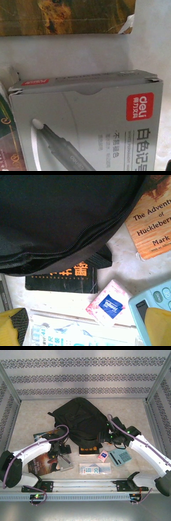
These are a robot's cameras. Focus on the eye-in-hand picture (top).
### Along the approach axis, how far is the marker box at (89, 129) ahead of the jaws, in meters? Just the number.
0.013

